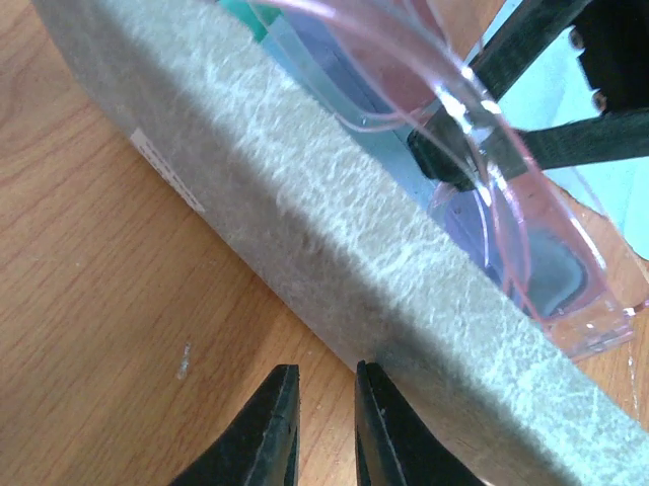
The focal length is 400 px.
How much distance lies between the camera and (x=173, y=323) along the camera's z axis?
0.12 meters

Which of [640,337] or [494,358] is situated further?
[640,337]

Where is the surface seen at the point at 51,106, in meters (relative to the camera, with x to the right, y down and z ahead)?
(-0.091, -0.046, 0.132)

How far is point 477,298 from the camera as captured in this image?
0.245 ft

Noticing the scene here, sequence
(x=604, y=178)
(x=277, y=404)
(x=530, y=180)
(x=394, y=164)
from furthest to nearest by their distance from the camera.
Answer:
(x=604, y=178), (x=394, y=164), (x=530, y=180), (x=277, y=404)

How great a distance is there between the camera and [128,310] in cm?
12.0

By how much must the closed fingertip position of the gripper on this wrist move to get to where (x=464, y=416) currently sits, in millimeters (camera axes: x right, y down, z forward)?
(29, 1, -13)

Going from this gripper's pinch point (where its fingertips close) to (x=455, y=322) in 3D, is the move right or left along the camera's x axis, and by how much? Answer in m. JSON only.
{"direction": "right", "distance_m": 0.023}

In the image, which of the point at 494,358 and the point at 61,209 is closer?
the point at 494,358

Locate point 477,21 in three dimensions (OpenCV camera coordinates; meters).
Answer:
(0.086, -0.122, 0.216)

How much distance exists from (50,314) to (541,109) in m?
0.23

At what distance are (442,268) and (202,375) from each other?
8.4 centimetres

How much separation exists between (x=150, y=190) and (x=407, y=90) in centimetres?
8.9

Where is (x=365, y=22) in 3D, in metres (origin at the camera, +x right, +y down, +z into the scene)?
(0.010, -0.051, 0.091)

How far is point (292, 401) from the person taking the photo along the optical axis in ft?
0.27

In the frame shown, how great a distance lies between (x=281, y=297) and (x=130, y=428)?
0.186 ft

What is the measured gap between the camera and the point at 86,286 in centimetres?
11.9

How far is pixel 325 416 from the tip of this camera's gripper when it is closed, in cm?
4.0

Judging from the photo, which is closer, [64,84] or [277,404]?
[277,404]

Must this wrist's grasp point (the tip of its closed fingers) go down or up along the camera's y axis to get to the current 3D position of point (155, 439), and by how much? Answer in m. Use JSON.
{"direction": "down", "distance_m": 0.021}

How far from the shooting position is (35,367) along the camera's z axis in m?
0.11

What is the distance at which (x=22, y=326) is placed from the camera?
4.37 inches

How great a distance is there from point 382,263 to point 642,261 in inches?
7.74

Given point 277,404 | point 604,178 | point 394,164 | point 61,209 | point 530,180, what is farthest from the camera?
point 604,178

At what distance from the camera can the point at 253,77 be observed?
0.07m

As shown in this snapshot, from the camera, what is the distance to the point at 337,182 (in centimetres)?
6.9

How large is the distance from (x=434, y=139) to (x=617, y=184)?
0.550 ft
